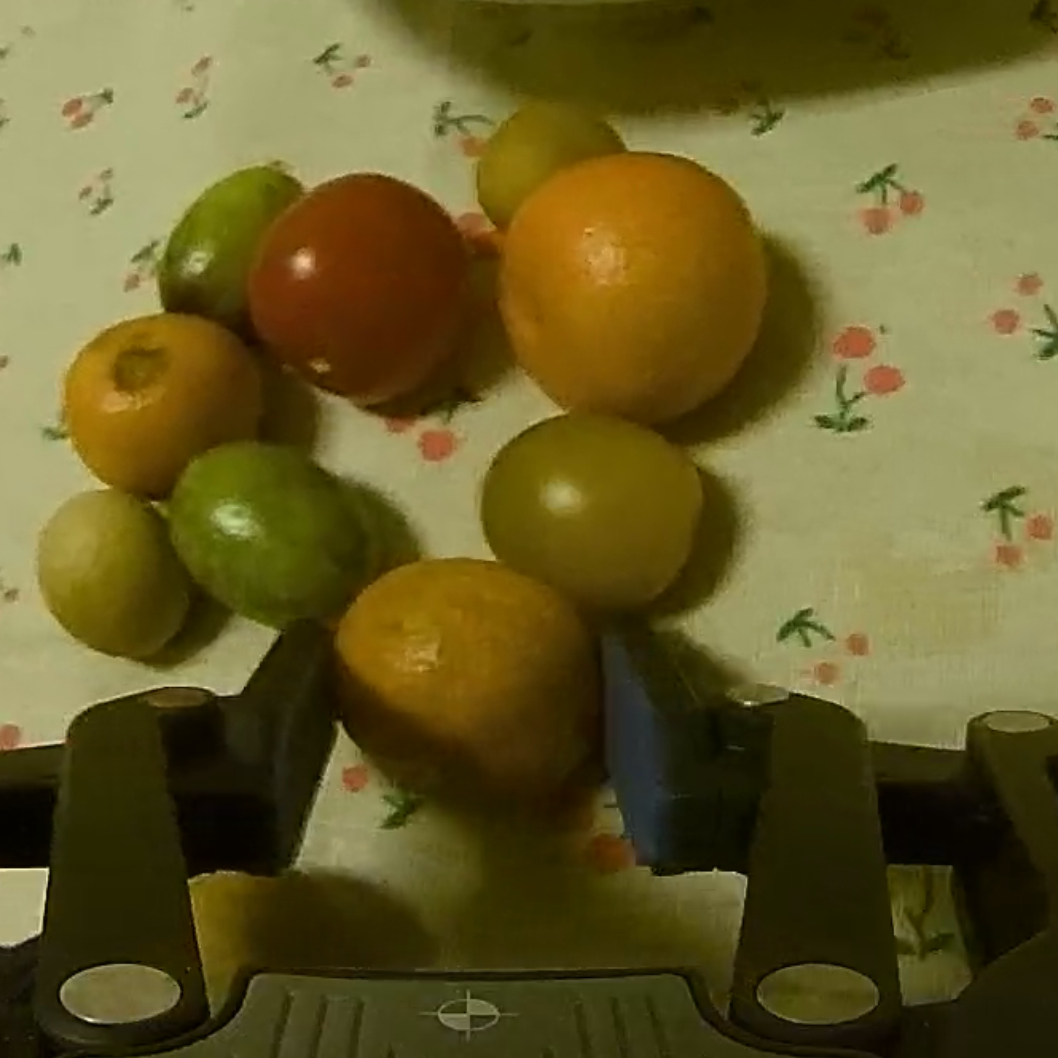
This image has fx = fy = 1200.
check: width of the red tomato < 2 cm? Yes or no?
No.
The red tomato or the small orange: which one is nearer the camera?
The small orange.
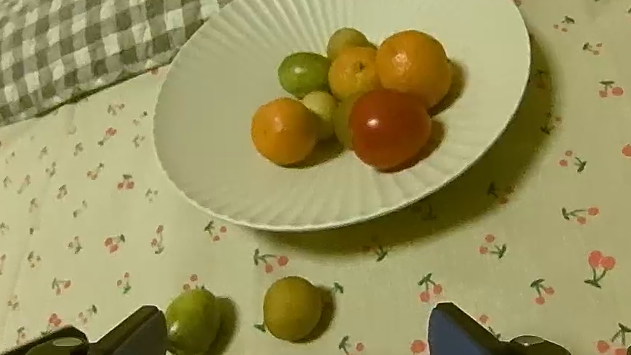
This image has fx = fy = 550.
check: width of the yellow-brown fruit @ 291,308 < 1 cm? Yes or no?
No.
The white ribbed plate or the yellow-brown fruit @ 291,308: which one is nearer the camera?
The yellow-brown fruit.
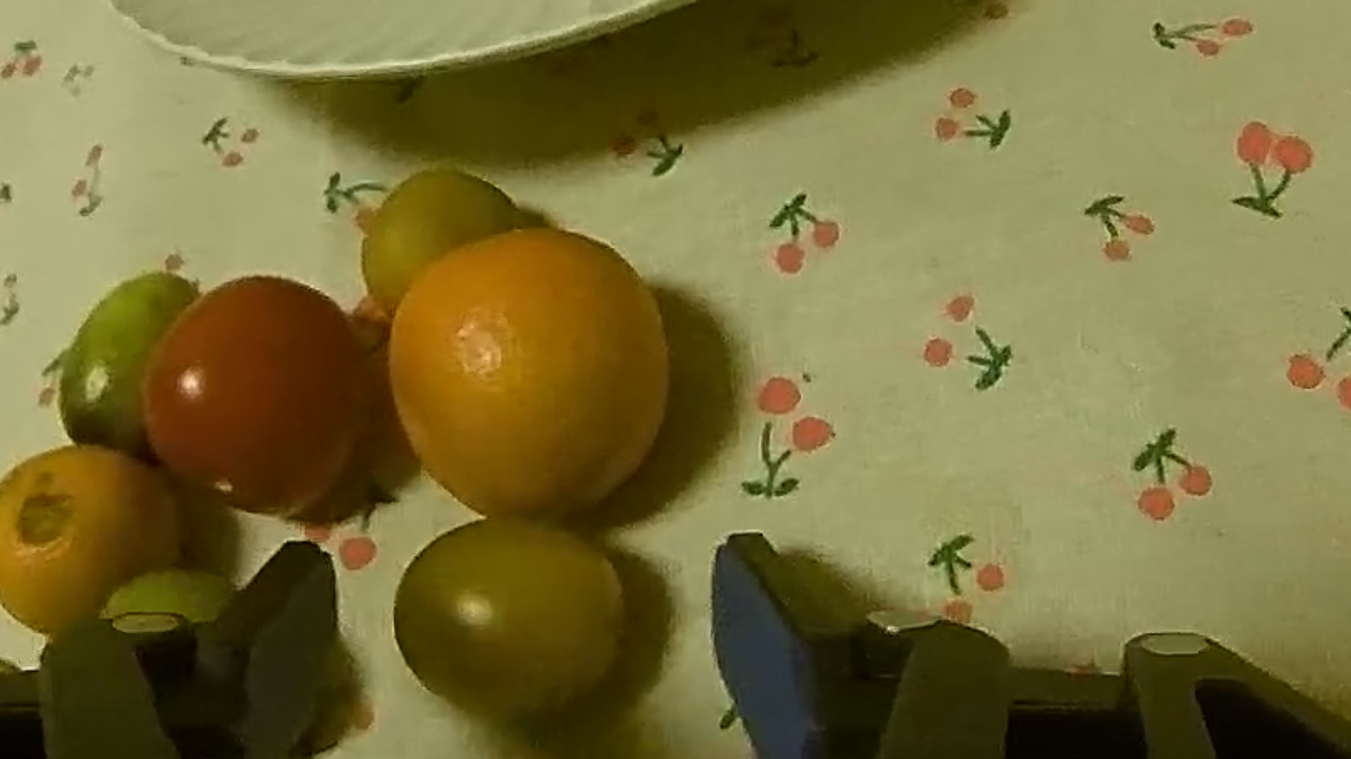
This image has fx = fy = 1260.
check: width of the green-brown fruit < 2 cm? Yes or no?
No.
